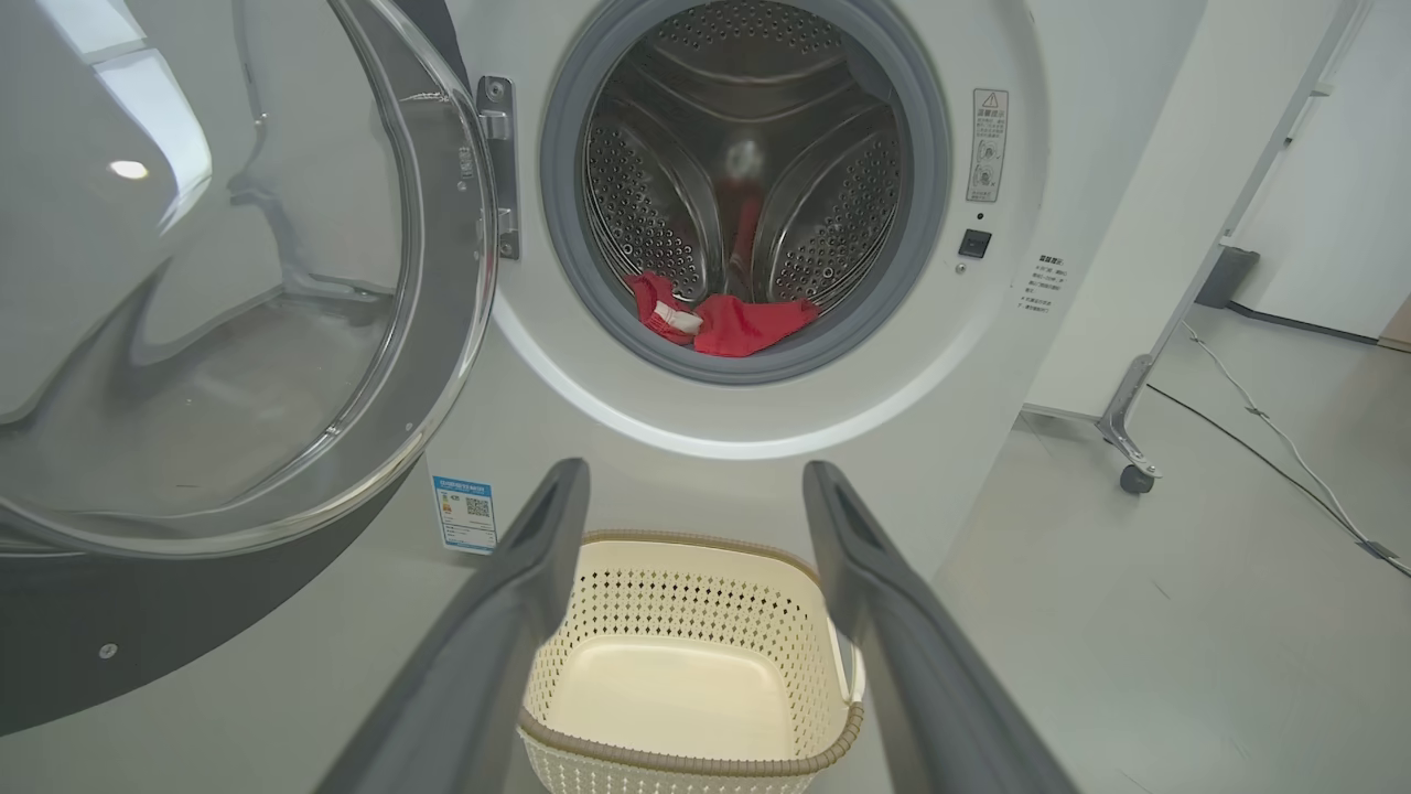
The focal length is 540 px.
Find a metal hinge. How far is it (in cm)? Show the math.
Location: (497, 89)
Edges: (493, 76), (502, 257)
Size in the image = √((502 − 493)² + (257 − 76)²) = 181 px
Physical size ≈ 13.9 cm
Distance = focal length × physical size ÷ size in the image = 540 × 13.9 ÷ 181 = 41.5 cm
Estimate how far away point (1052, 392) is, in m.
1.141
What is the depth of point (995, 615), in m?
0.859
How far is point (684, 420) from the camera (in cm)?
55.3
